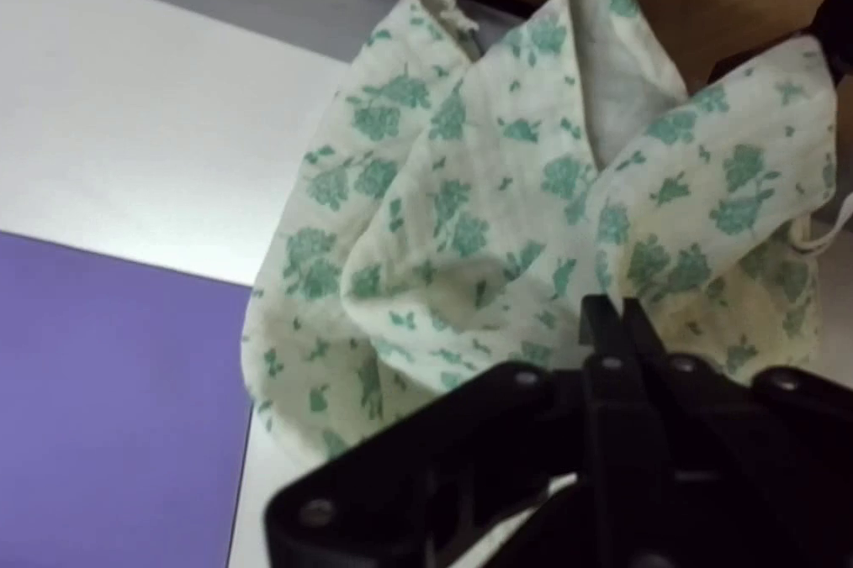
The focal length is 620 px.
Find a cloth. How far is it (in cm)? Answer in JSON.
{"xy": [523, 180], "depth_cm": 21.0}
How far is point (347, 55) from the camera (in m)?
0.211
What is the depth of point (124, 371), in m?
0.228
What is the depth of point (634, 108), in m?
0.216
